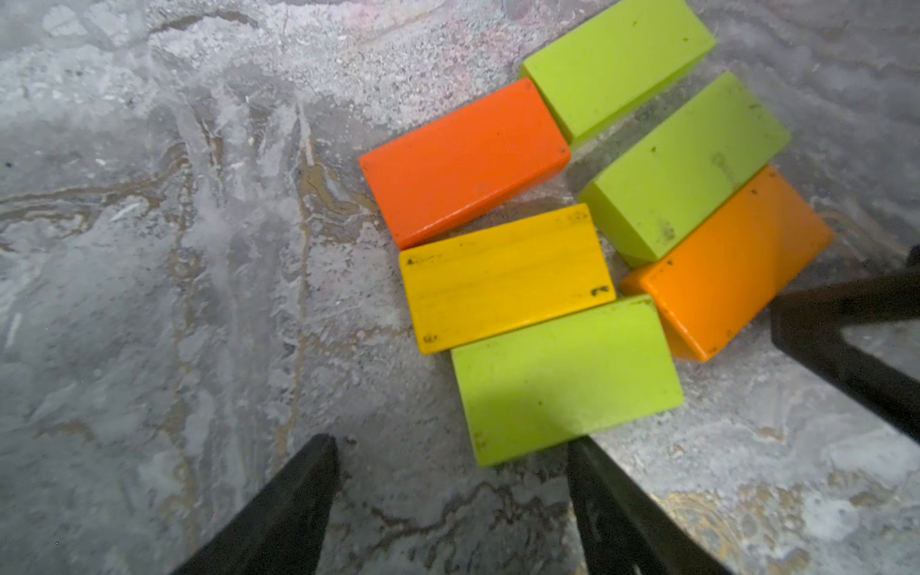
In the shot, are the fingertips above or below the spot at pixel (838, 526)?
above

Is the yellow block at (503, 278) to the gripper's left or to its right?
right

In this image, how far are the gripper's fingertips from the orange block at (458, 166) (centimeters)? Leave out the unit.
7.9

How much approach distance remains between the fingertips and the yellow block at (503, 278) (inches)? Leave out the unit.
0.7

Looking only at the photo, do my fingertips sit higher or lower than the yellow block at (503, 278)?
lower

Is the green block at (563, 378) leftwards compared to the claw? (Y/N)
N

